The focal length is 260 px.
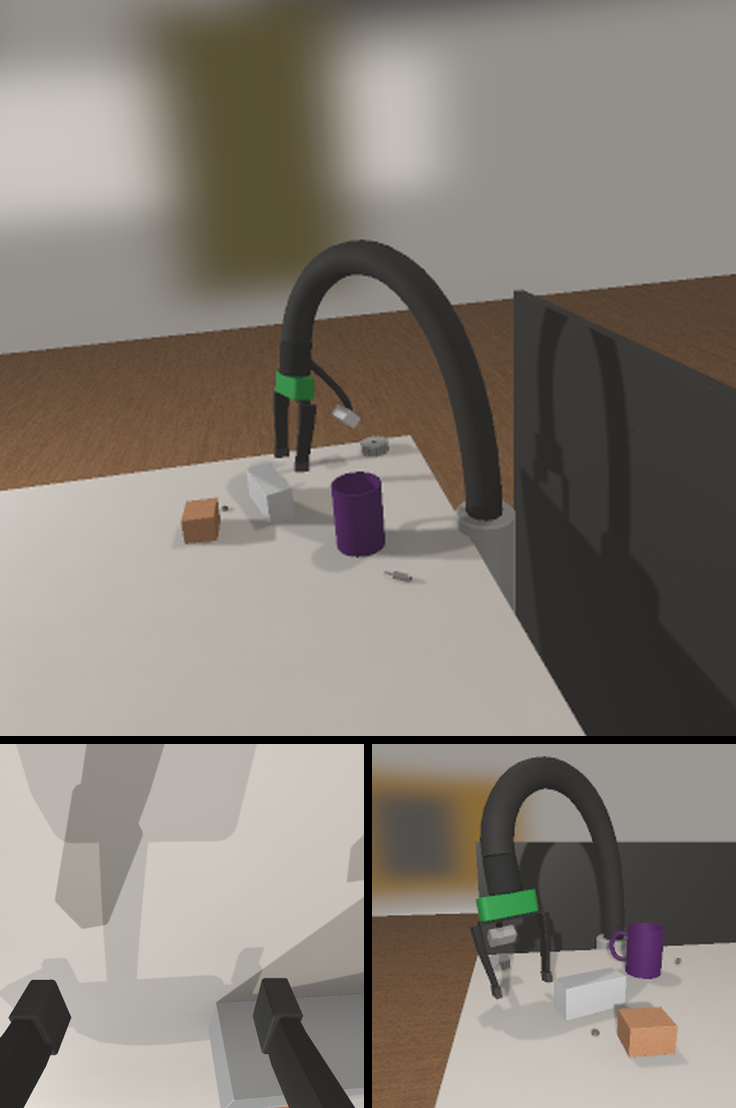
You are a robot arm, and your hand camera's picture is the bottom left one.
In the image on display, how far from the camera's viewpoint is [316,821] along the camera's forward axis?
0.082 metres

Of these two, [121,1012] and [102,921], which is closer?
[102,921]

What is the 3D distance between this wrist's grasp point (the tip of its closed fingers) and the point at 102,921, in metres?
0.041

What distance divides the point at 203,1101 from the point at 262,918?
430 mm

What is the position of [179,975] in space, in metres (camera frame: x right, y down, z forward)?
(-0.001, 0.027, 0.141)

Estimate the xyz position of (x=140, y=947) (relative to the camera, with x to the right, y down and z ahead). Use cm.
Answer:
(-1.9, 1.0, 12.1)

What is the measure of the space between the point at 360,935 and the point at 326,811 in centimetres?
7.6

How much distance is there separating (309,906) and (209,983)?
0.225 ft

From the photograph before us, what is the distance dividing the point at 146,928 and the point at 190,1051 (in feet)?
0.554

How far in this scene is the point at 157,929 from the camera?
112 mm

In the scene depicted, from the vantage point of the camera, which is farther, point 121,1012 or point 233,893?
point 121,1012

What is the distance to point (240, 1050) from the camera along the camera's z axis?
14.9 centimetres

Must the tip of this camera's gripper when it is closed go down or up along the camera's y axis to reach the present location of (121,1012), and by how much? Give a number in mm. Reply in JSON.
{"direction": "down", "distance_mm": 23}

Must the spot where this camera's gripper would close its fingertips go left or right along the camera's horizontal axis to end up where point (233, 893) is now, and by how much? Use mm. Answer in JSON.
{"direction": "right", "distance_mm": 29}

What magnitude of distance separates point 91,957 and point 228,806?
0.287 feet

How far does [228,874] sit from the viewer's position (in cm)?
9.4

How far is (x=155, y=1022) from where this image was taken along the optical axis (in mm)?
183

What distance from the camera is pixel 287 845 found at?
3.44 inches

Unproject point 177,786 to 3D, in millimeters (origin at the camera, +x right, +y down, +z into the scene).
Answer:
(-1, -38, 71)

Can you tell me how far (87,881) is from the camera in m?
0.091

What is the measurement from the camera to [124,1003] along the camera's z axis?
15.9 cm

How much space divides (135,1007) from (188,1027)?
2.03 inches

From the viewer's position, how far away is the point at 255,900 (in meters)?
0.105
